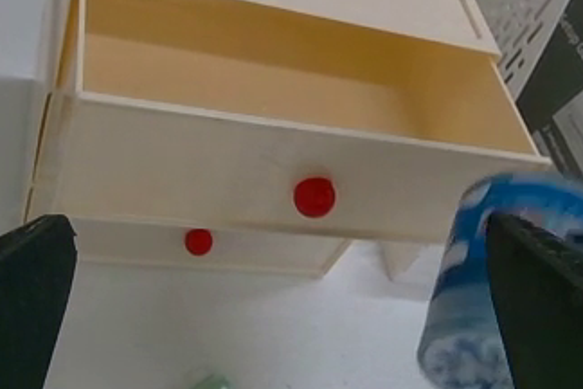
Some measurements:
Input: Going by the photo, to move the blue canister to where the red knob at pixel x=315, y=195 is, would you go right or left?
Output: Left
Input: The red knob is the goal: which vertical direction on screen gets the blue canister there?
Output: Up
